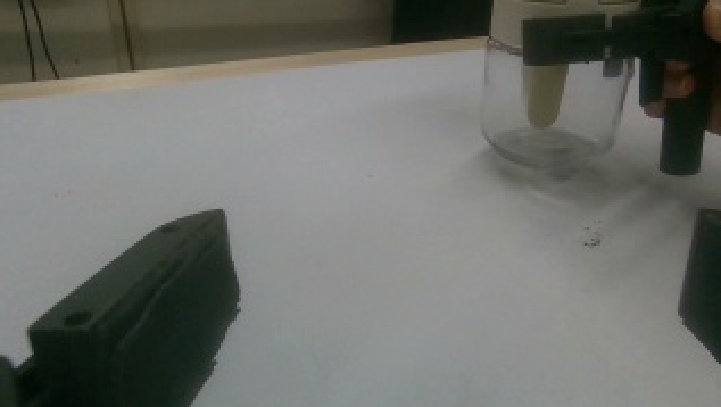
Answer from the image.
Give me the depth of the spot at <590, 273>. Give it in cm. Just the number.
23.6
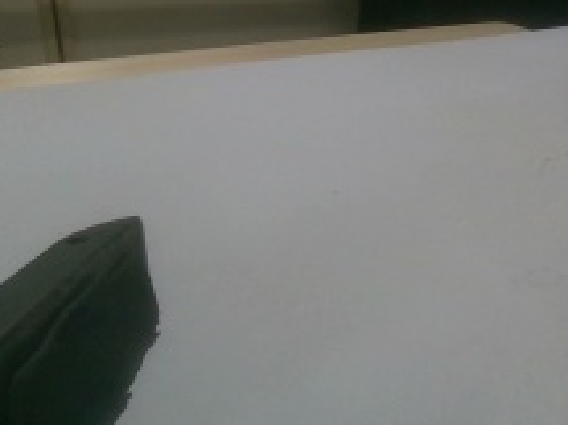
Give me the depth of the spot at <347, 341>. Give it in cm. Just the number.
20.8
